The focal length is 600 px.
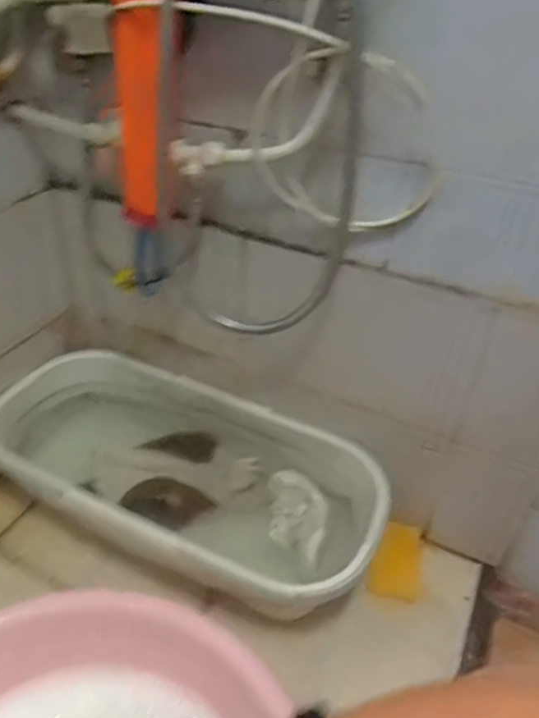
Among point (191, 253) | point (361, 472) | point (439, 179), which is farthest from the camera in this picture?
point (361, 472)

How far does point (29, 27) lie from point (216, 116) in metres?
0.24

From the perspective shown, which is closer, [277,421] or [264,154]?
[264,154]

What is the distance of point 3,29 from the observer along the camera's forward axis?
63.1 centimetres

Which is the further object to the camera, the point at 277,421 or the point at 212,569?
the point at 277,421

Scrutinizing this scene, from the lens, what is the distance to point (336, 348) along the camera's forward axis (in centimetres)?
77.8

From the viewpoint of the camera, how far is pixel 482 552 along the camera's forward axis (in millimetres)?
836

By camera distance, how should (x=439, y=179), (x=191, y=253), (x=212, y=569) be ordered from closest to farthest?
(x=439, y=179) < (x=212, y=569) < (x=191, y=253)

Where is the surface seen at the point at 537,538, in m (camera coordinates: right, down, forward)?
(0.338, 0.225, 0.784)

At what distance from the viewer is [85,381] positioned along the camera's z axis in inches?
36.27

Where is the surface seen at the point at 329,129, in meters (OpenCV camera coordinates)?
(0.058, -0.220, 0.560)

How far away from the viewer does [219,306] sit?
0.77m

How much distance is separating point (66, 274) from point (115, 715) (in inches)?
21.76

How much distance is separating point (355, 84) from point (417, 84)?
5.7cm

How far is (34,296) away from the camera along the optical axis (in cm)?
84.0

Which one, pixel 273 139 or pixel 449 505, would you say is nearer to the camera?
pixel 273 139

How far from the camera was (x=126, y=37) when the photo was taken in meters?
0.57

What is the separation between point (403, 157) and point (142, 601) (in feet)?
1.65

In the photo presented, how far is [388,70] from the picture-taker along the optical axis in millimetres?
517

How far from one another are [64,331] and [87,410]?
0.13 meters

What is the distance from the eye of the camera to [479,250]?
63.1 cm

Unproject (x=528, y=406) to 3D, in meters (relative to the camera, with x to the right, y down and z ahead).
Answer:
(0.296, 0.053, 0.699)

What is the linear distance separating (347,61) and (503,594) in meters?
0.74
